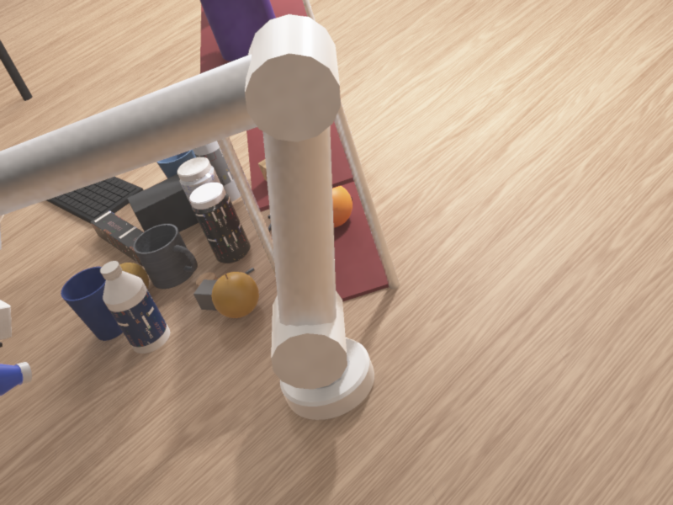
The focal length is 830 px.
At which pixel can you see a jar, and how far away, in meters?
(219,222), 1.413 meters

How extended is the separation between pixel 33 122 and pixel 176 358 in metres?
1.269

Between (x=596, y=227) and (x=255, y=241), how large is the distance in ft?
1.951

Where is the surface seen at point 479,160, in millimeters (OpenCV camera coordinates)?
(258, -167, 1498)

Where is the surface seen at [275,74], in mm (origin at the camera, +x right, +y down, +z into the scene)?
(-61, -177, 825)

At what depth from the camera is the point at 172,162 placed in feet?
5.302

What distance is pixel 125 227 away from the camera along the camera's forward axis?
1.604m

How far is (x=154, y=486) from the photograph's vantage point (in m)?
1.108

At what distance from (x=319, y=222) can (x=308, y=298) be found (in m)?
0.108

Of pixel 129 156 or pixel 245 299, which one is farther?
pixel 245 299

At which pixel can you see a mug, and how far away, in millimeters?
(166, 259), 1431 millimeters

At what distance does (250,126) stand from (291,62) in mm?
108

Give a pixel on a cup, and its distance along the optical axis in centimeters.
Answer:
[91, 304], 133.7 centimeters

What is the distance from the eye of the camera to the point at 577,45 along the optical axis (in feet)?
5.682

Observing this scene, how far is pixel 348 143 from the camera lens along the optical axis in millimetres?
1130

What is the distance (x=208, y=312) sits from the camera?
1375 mm

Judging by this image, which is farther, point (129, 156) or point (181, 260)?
point (181, 260)

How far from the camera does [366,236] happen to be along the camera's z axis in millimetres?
1401

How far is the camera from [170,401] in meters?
1.231

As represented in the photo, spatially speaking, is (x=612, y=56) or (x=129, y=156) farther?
(x=612, y=56)

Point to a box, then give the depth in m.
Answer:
(117, 233), 1.595 m
